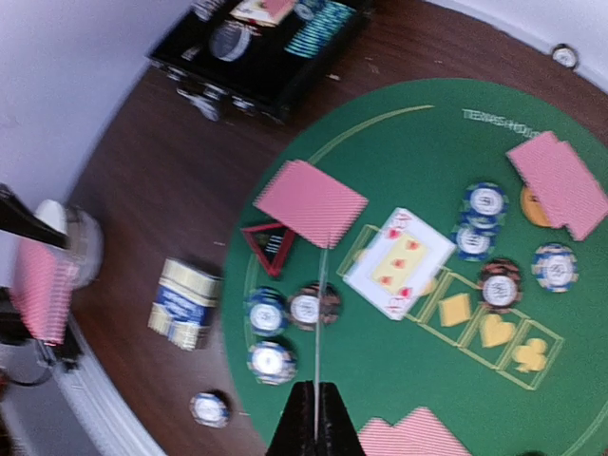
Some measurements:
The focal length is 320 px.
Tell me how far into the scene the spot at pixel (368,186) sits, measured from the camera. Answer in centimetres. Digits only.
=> 31.5
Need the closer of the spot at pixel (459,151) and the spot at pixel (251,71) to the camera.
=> spot at pixel (459,151)
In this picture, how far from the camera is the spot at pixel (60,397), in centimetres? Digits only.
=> 41.2
